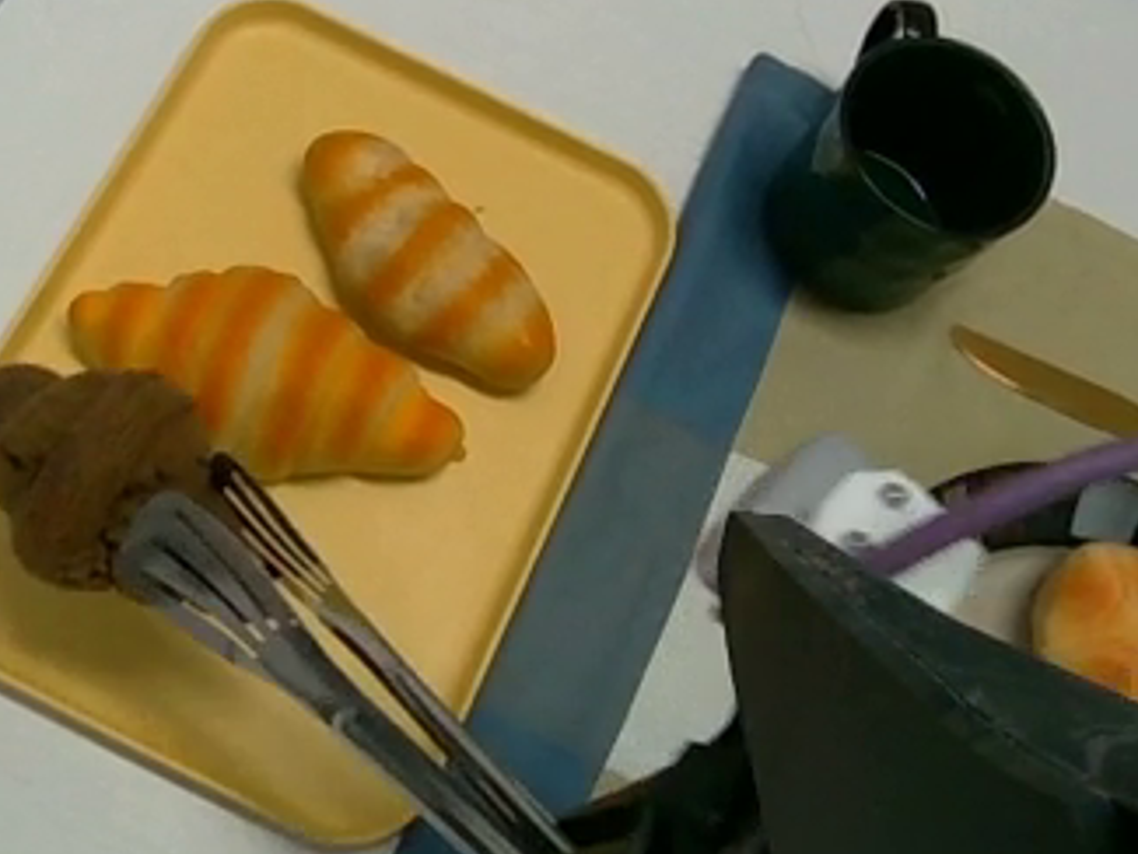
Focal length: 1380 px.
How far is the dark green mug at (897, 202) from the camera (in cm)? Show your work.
True size: about 11.9 cm
Edge pixels: (829, 306), (996, 56)
Apparent size = sqrt((996 - 829)^2 + (306 - 56)^2) = 301 px
Depth = focal length * true size / apparent size = 1380 * 11.9 / 301 = 54.6 cm
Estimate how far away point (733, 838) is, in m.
0.299
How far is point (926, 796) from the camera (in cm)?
9.1
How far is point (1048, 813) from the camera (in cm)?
7.4
